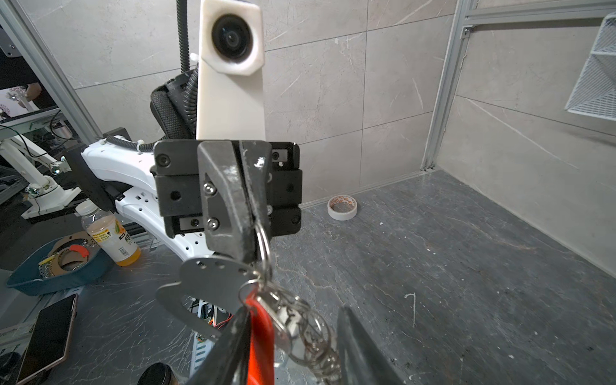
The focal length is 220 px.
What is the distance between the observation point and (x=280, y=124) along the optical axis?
25.62 inches

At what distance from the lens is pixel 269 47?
547 mm

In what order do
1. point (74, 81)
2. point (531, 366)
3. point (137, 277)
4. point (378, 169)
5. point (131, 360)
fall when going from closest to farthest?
point (531, 366) < point (131, 360) < point (74, 81) < point (137, 277) < point (378, 169)

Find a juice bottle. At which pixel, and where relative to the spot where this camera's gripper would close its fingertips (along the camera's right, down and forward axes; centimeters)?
(110, 240), offset (-49.2, 6.9, 48.6)

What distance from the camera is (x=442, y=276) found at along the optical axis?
1.563 feet

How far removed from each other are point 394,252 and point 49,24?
885 mm

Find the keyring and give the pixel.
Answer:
(206, 283)

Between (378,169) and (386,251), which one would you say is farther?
(378,169)

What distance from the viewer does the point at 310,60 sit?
58.4cm

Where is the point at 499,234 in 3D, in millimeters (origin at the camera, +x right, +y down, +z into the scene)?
(512, 97, 537)

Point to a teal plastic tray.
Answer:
(23,283)

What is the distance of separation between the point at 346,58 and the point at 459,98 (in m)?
0.399

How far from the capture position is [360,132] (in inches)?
28.62

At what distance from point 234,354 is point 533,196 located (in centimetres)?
79.3

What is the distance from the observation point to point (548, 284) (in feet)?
1.425

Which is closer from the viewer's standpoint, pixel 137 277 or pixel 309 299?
pixel 309 299

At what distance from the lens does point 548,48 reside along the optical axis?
469 mm

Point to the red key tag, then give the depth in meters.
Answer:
(261, 336), 0.088 meters

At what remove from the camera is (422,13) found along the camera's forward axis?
591 mm

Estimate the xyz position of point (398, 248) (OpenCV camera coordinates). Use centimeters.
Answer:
(26.4, 13.3, 54.8)

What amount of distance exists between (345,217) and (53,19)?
78.4 centimetres
